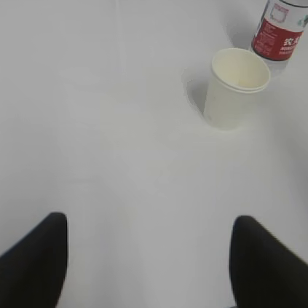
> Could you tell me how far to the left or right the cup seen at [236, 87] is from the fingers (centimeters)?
It's 9.7 cm to the right.
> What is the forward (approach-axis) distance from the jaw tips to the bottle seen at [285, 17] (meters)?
About 0.399 m.
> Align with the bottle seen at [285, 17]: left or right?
Going by the photo, right.
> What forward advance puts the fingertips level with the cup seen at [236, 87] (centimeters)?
Roughly 29.5 cm.
